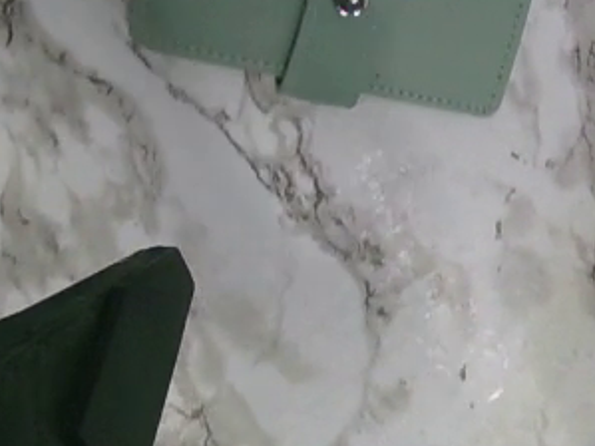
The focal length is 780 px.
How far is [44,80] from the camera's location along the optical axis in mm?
219

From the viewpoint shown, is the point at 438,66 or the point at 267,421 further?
the point at 267,421

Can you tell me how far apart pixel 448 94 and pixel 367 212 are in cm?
4.7

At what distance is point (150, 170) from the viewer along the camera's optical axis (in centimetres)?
23.1

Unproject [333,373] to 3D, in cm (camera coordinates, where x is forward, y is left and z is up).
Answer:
(26.5, -1.3, -5.0)

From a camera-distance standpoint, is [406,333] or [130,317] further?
[406,333]

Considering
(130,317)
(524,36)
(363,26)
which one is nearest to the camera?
(130,317)

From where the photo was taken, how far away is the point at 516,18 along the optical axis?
214mm

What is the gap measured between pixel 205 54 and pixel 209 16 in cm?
1.0

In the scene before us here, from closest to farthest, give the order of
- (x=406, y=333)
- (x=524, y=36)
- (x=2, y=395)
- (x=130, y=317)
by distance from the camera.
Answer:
(x=2, y=395) → (x=130, y=317) → (x=524, y=36) → (x=406, y=333)

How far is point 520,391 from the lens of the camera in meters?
0.282

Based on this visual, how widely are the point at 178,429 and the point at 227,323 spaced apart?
0.039 metres

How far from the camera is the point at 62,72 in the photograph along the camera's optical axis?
0.718ft

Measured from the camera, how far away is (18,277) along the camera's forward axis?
0.236 meters

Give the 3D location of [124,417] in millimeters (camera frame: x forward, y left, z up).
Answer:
(129, 26, -30)

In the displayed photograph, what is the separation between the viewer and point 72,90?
0.221m

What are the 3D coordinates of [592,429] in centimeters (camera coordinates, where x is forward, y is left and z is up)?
(29.6, -11.5, -8.1)

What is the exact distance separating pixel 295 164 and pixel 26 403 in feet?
0.479

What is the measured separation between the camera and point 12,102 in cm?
21.9

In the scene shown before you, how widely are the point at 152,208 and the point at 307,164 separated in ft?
0.152

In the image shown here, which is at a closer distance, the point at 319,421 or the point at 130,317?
the point at 130,317

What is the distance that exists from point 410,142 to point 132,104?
0.083 meters

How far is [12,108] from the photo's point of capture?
220mm
